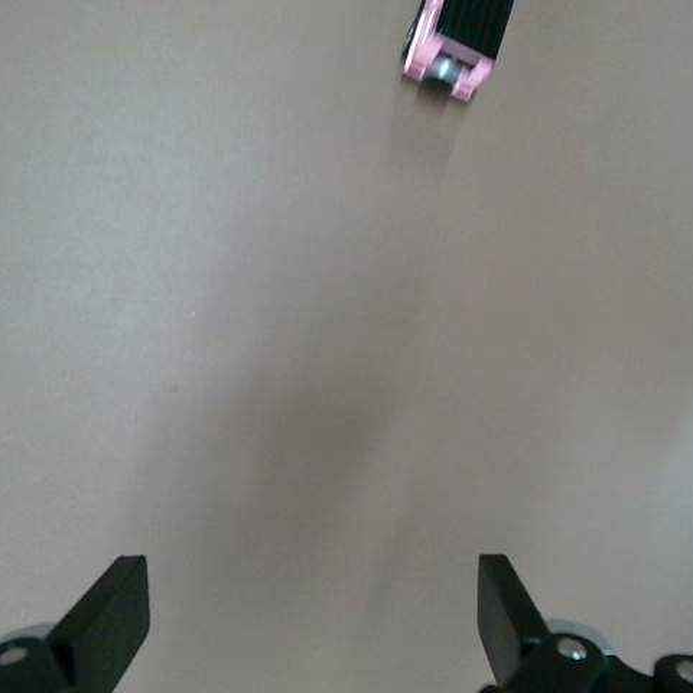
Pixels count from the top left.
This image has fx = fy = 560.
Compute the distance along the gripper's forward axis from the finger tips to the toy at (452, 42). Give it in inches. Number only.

7.5

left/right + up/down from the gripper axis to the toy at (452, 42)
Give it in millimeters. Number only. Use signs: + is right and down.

(72, -233)

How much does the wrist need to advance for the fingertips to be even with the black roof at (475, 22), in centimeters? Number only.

19.2

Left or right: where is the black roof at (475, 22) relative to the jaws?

right

